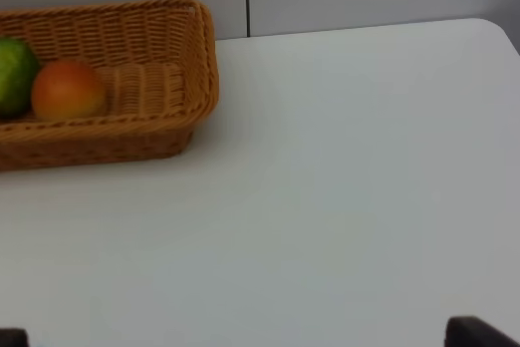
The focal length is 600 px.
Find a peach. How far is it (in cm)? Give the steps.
Location: (68, 90)
Edge pixels: (32, 91), (106, 91)
Apparent size = 106 - 32 = 74 px
Actual size ≈ 6.2 cm
Distance from the camera = focal length · actual size / apparent size = 600 · 6.2 / 74 = 50.3 cm
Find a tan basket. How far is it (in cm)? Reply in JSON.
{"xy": [147, 137], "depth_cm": 48.7}
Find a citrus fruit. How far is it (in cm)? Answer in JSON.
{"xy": [1, 76], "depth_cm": 50.6}
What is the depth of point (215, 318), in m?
0.410
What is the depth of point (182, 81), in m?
0.572
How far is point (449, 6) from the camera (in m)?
0.604
